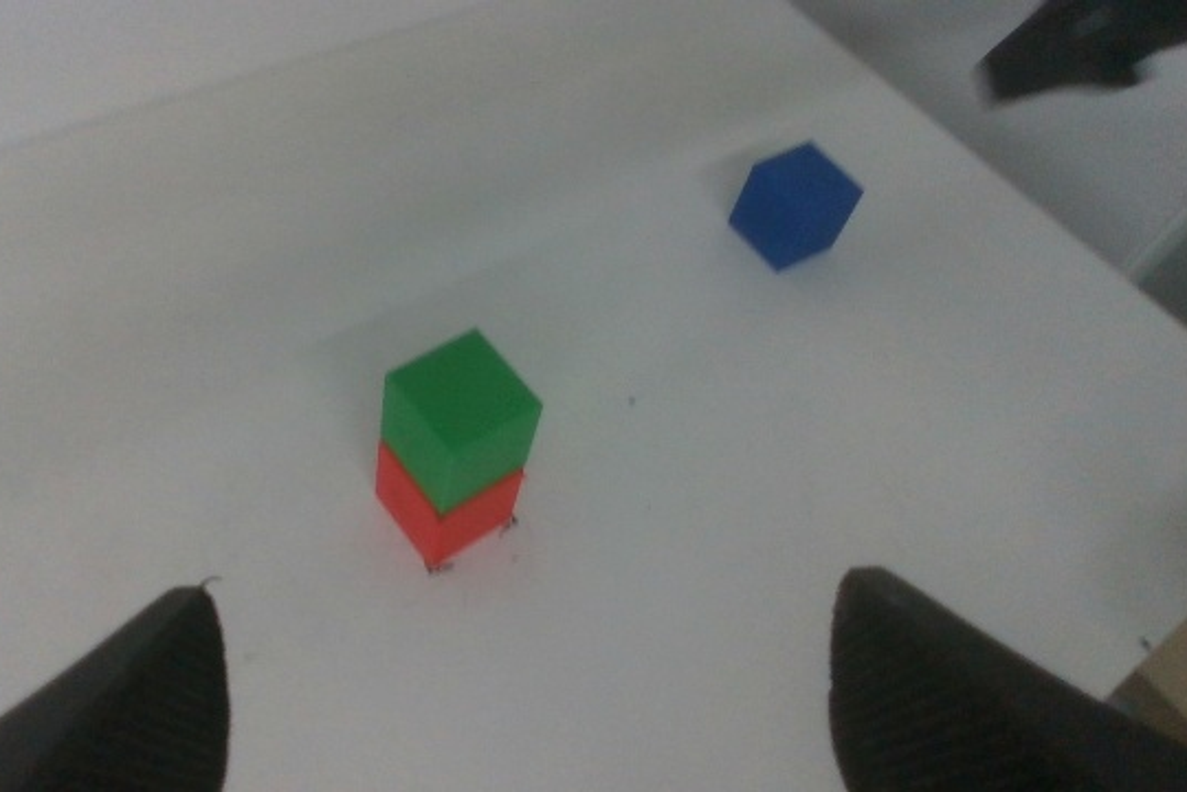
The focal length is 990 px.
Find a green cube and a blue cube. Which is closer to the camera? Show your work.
Green cube: pixel (462, 408), depth: about 42.1 cm
Blue cube: pixel (799, 196), depth: about 60.6 cm
Comparison: 42.1 < 60.6
Closer: green cube
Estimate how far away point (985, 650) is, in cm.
9.5
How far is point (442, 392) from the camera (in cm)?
42.3
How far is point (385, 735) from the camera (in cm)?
44.2
